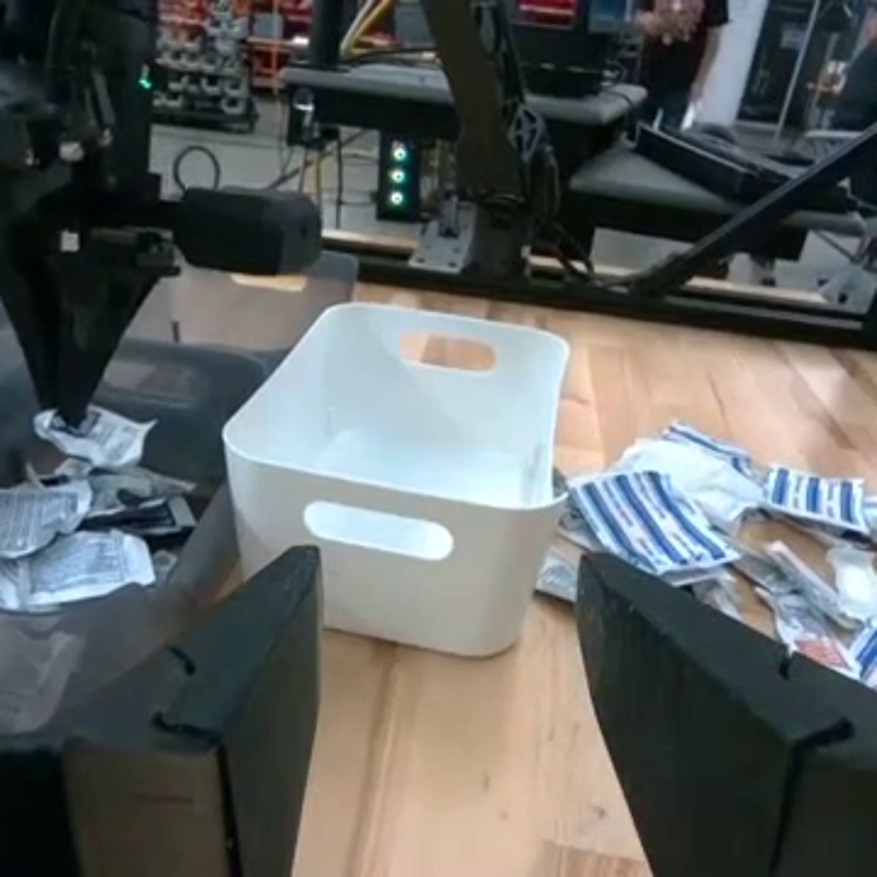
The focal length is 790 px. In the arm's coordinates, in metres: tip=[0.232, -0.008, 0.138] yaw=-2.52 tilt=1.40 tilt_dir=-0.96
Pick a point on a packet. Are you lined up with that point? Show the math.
Packet: pixel (96, 439)
Spot straight below the gripper: below the picture
Error right in the picture ~ -0.132 m
Error up in the picture ~ 0.220 m
Picture right, in the arm's axes = (cos(yaw), sin(yaw)) = (cos(-2.52), sin(-2.52)) = (-0.813, -0.582)
Picture up, in the arm's axes = (-sin(yaw), cos(yaw)) = (0.582, -0.813)
Move = error right * picture right + error up * picture up = -0.132 * (-0.813, -0.582) + 0.220 * (0.582, -0.813) = (0.235, -0.102) m
Goal = tip + move = (0.232, -0.008) + (0.235, -0.102) = (0.467, -0.110) m
Length of the move = sqrt(0.235**2 + (-0.102)**2) = 0.256 m
Lined up (within 0.02 m)? 0.256 >= 0.02, so no
